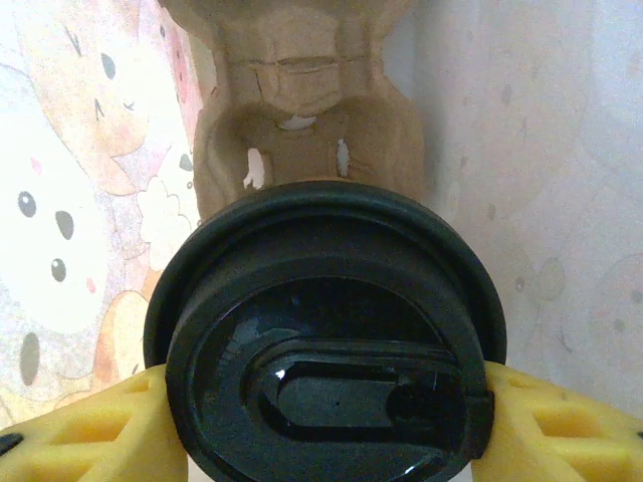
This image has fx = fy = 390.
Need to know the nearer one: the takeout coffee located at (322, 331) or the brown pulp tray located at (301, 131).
the takeout coffee
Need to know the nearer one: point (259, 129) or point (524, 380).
point (524, 380)
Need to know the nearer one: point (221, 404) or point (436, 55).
point (221, 404)
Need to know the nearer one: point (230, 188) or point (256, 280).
point (256, 280)
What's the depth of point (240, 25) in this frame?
approx. 147 millimeters
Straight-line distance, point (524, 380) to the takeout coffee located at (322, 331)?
approx. 45 millimeters
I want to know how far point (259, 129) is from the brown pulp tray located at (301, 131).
approx. 19 millimeters
